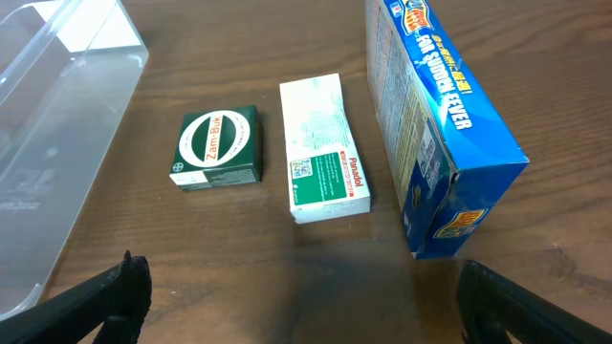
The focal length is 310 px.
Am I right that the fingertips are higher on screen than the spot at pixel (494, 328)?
Yes.
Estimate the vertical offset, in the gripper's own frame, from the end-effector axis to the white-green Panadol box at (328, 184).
Move the gripper 21 millimetres down.
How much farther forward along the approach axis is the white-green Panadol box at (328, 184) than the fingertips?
Close to 107 millimetres.
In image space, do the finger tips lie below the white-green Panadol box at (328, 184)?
Yes.
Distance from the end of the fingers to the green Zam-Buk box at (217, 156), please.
Close to 153 millimetres.
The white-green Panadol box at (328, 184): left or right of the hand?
For the white-green Panadol box at (328, 184), it's right.
